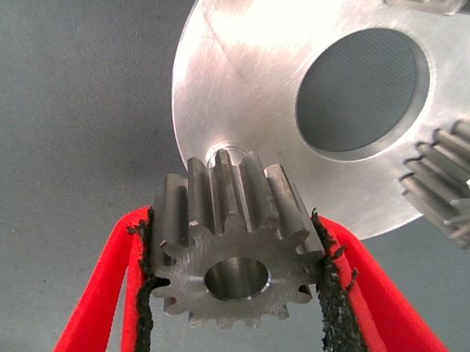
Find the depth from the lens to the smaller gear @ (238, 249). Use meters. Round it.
0.08 m
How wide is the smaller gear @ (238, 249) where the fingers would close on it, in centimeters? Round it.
4 cm
